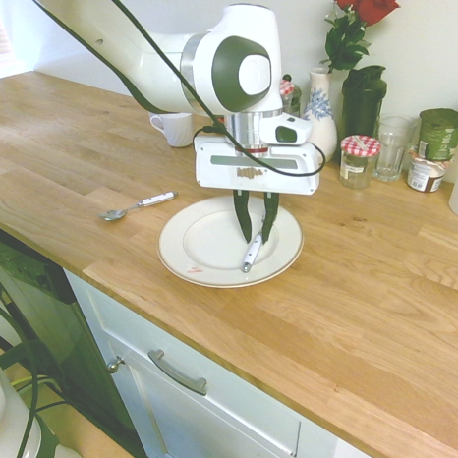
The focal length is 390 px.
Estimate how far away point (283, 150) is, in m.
0.557
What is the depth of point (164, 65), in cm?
45.8
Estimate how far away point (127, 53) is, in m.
0.449
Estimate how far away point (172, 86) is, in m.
0.464
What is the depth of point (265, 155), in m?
0.579
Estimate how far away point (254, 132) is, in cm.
54.4
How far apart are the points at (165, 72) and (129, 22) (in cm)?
6.4
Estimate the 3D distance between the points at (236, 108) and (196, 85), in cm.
5.2
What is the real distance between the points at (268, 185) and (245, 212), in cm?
6.9
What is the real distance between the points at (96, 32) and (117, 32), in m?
0.028
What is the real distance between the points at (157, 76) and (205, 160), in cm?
16.8
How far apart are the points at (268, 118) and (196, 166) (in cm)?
15.1
